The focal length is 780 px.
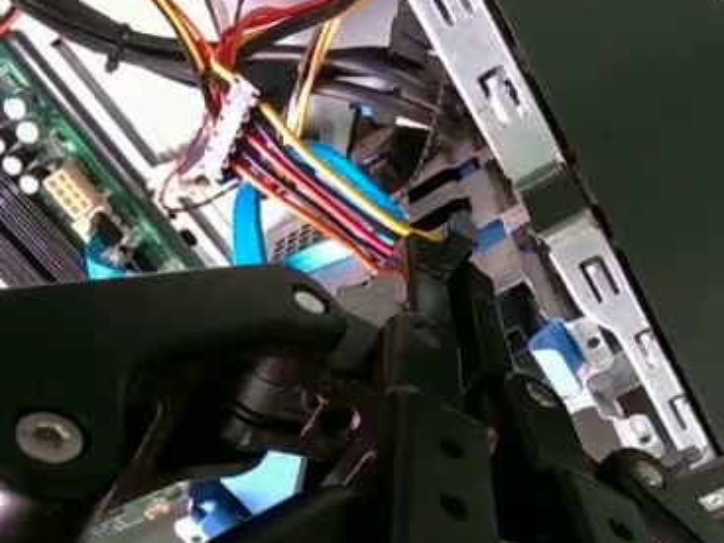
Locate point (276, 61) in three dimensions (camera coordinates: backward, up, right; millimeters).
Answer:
(-261, 68, -28)

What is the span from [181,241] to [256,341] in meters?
0.25

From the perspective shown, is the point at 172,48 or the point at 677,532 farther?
the point at 172,48

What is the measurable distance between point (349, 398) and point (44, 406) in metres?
0.05

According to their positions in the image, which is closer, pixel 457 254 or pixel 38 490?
pixel 38 490

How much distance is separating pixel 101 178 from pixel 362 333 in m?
0.23

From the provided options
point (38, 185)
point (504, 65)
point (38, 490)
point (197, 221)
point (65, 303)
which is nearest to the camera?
point (38, 490)

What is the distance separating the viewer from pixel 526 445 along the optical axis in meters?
0.11

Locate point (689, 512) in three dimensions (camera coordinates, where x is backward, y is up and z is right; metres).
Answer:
(-0.110, -0.035, 0.048)

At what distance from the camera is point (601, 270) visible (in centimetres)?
17.2

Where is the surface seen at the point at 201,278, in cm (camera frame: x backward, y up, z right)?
(-10.7, -0.1, -2.2)

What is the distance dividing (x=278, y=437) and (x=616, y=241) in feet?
0.29

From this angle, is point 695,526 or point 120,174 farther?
point 120,174

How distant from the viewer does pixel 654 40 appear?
145mm

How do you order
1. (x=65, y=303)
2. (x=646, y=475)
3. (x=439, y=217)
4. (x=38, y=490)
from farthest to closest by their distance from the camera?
1. (x=439, y=217)
2. (x=646, y=475)
3. (x=65, y=303)
4. (x=38, y=490)

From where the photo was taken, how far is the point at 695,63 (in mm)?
147

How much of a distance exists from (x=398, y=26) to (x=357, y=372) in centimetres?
16.0

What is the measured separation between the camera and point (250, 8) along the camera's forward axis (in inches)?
11.88

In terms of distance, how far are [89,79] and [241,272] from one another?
0.760 feet

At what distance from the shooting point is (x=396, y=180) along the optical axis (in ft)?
0.96

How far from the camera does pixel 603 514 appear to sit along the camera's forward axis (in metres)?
0.09

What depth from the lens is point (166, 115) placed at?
31.9 cm

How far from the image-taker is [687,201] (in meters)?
0.16
